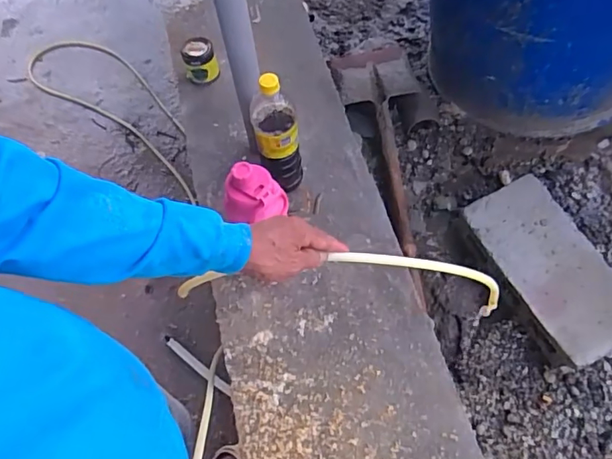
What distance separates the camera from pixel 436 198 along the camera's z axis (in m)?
1.277

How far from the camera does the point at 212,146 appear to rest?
1.035 metres

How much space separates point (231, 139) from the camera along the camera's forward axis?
1067 mm

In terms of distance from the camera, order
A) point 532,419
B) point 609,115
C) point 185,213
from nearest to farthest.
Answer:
point 185,213 < point 532,419 < point 609,115

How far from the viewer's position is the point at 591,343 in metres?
0.985

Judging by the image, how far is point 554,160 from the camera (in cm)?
129.4

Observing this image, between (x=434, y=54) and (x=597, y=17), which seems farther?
(x=434, y=54)

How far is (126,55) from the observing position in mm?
1903

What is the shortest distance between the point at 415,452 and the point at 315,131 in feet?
2.123

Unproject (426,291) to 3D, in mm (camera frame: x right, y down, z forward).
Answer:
(289, 149, 1198)

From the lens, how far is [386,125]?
136.0 centimetres

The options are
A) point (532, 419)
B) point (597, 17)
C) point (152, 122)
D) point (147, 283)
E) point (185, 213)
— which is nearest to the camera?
point (185, 213)

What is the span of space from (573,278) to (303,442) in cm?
67.1

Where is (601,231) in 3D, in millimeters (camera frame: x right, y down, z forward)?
(700, 5, 1181)

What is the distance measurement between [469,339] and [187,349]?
0.711 m

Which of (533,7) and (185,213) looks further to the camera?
(533,7)

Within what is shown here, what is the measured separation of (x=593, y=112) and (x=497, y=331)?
23.15 inches

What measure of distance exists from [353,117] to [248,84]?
2.032 ft

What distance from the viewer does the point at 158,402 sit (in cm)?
36.8

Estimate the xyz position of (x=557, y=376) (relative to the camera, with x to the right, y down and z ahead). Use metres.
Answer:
(0.533, 0.311, 1.058)

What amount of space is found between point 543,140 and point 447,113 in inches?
10.16

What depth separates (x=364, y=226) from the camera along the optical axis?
0.933 metres

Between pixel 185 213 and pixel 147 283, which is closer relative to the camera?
pixel 185 213
